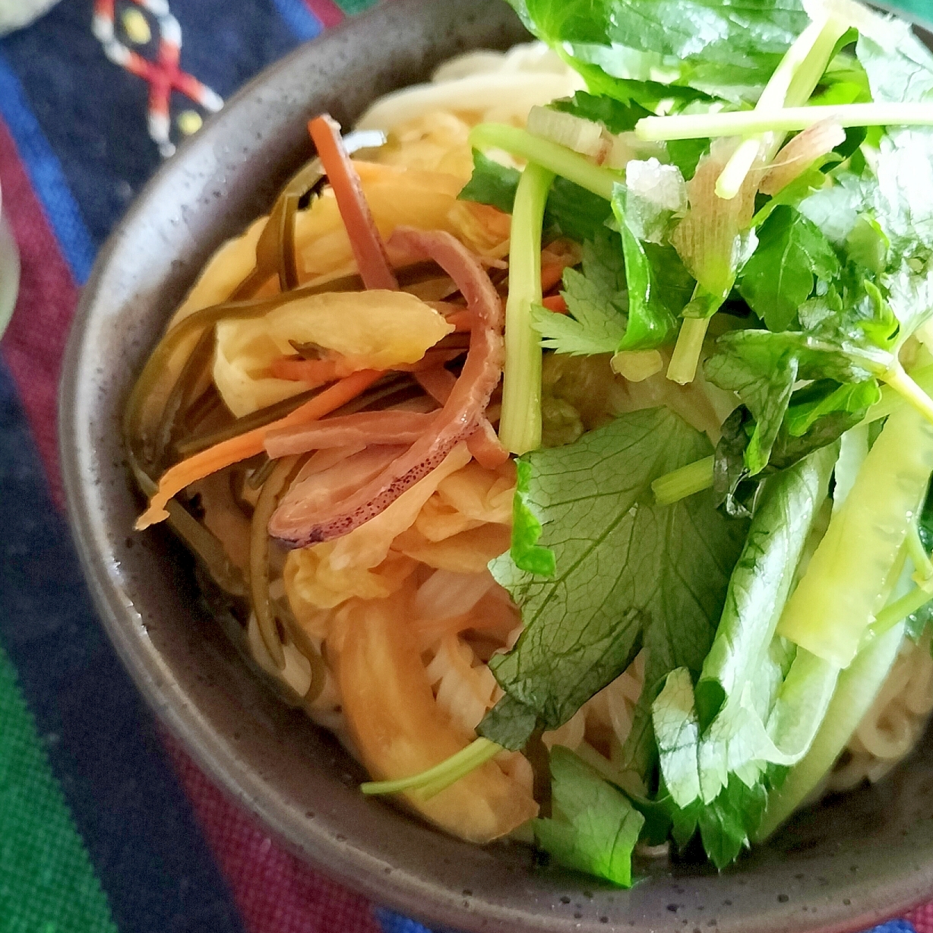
[request] How long is the mitsuba leaf seen at (611, 572) please? [inches] No need to be exact. Digits only.
[reply] 2
[request] What does the mitsuba leaf seen at (611, 572) measure across? [inches] No need to be exact. Digits only.
[reply] 1
[request] Report the point-to-point distance between the mitsuba leaf seen at (611, 572) and the shredded carrot seen at (248, 444). [inches] No need to be exact. Digits only.
[reply] 2
[request] How far back from the lens is the mitsuba leaf seen at (611, 572)? [inches] No need to be exact. Digits only.
[reply] 9
